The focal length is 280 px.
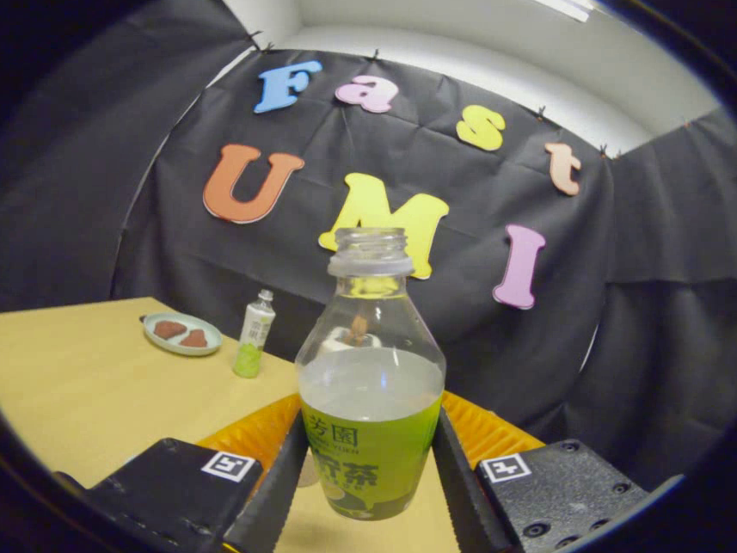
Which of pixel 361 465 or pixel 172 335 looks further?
pixel 172 335

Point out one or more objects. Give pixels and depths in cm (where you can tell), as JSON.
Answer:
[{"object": "wooden table", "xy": [75, 388]}, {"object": "small bottle", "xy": [254, 334], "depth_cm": 53.3}, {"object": "plate", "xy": [182, 334], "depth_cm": 56.8}, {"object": "orange ribbed coaster", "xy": [255, 431], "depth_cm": 9.2}, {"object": "uncapped bottle", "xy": [370, 379], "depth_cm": 9.3}]

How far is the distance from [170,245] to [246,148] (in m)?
0.456

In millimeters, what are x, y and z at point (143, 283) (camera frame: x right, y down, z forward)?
(-792, 22, 729)

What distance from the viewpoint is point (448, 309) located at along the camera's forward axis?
0.798 metres

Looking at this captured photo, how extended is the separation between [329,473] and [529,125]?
4.569 ft

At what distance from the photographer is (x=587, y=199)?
0.835 metres

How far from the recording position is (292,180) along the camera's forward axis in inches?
31.58

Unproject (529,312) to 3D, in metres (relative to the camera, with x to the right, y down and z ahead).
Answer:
(0.539, 0.137, 0.812)

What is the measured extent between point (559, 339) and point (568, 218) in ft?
1.709

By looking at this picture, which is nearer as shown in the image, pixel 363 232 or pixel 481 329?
pixel 363 232

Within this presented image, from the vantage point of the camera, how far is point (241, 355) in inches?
20.76

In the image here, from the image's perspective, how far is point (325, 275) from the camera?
0.792 meters

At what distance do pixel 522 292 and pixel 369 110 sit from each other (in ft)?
3.006

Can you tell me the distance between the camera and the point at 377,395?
0.091 m

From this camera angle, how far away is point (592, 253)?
0.804 meters

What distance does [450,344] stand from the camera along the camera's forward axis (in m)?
0.806

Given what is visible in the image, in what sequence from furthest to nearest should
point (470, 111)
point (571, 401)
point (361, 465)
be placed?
point (470, 111) > point (571, 401) > point (361, 465)
